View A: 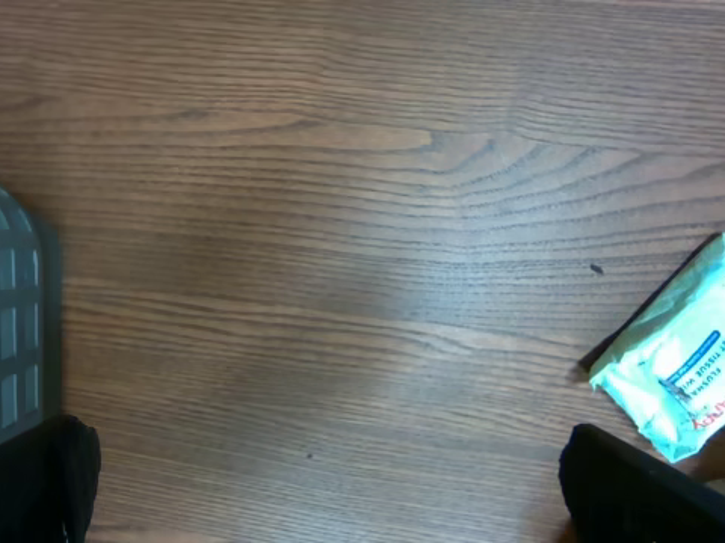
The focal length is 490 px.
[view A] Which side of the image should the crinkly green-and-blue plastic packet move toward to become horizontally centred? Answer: left
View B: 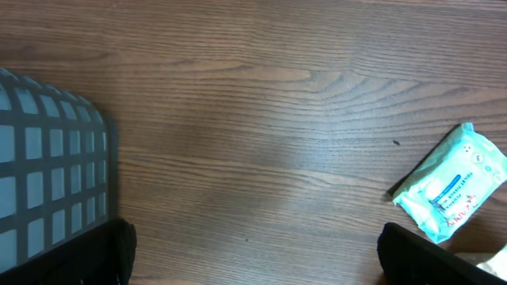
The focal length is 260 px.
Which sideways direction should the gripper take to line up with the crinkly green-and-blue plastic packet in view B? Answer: right
